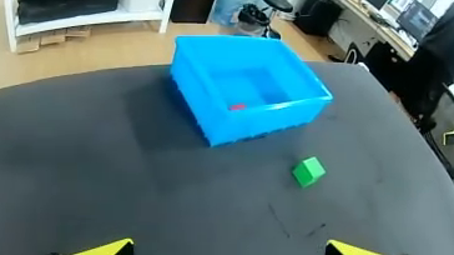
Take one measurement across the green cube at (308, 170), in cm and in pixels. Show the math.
Actual size ≈ 4.6 cm
Endpoints: (295, 180), (321, 162)
Size in pixels = √((321 − 295)² + (180 − 162)²) = 32 px
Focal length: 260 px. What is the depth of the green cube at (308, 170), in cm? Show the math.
Depth = focal length × actual size / size in pixels = 260 × 4.6 / 32 = 37.4 cm
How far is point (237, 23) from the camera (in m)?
2.007
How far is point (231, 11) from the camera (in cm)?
203.6
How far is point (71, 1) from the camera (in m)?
1.228
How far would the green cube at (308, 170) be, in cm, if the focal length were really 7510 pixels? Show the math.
Depth = focal length × actual size / size in pixels = 7510 × 4.6 / 32 = 1079.6 cm
